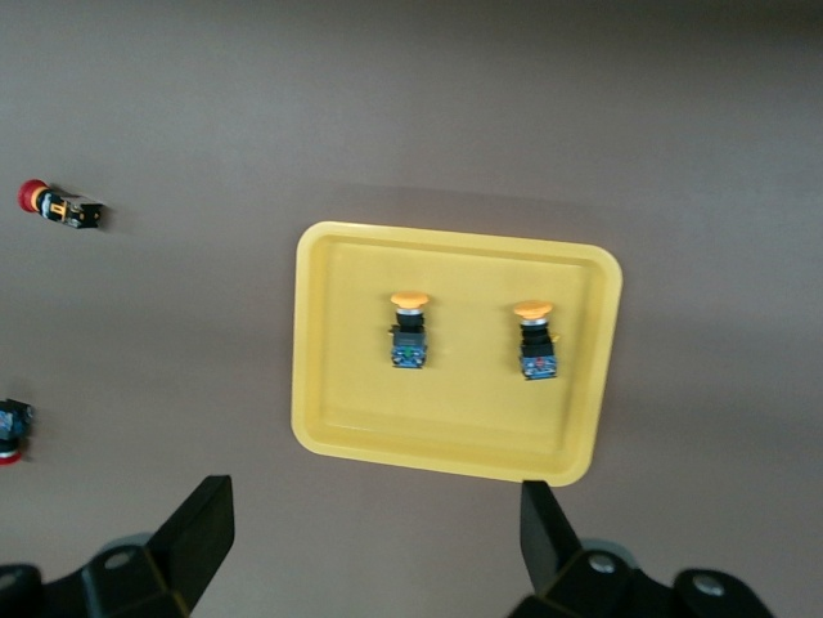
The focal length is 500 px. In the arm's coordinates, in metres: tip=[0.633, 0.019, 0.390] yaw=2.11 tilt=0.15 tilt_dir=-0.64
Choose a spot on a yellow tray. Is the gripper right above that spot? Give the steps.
Yellow tray: pixel (464, 415)
Where the gripper would land: (449, 304)
Offset right in the image ≈ 0.017 m
Offset up in the image ≈ -0.129 m
Image right, in the arm's axes = (cos(yaw), sin(yaw)) = (cos(2.11), sin(2.11)) = (-0.513, 0.858)
Image up, in the arm's axes = (-sin(yaw), cos(yaw)) = (-0.858, -0.513)
Move = offset right · image right + offset up · image up = 0.017 · (-0.513, 0.858) + (-0.129) · (-0.858, -0.513) = (0.102, 0.081) m
Goal = tip + move = (0.633, 0.019) + (0.102, 0.081) = (0.735, 0.100) m
Distance to move = √(0.102² + 0.081²) = 0.130 m
Lined up (within 0.02 m)? 0.130 ≥ 0.02, so no
